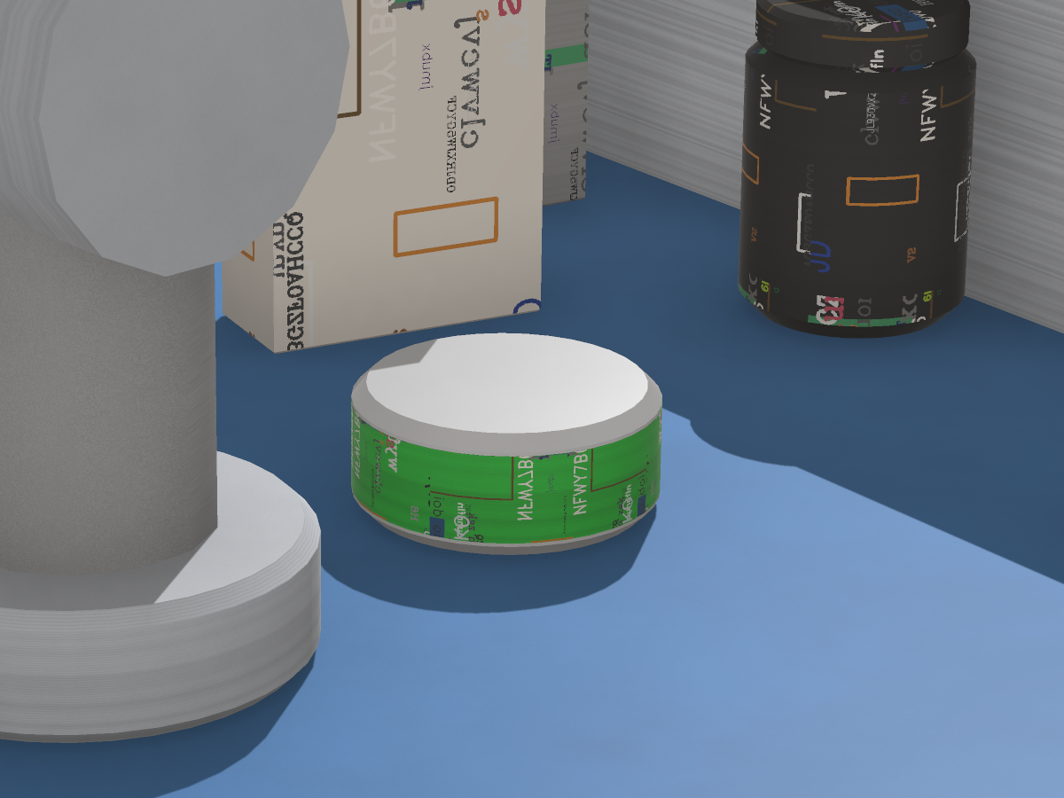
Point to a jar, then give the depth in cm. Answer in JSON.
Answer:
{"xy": [856, 164], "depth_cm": 135.0}

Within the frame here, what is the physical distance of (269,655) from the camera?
111.9 centimetres

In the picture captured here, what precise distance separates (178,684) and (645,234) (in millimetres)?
402

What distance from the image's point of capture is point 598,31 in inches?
60.11

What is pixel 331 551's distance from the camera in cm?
121.7

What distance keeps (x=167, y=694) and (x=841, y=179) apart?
0.339 meters

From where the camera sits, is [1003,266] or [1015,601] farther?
[1003,266]

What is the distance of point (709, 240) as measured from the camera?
1.460m

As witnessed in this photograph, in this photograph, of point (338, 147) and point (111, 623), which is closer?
point (111, 623)

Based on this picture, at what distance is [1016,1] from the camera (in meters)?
1.368

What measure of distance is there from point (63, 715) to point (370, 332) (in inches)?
11.67

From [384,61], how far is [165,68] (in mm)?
288

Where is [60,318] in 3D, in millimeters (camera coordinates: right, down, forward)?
(-113, -19, 1087)

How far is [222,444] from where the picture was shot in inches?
50.70

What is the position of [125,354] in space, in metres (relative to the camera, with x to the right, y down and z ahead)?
(-0.098, -0.011, 1.094)

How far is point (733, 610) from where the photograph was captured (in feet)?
3.883

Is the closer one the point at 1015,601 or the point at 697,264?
the point at 1015,601

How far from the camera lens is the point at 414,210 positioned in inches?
53.62
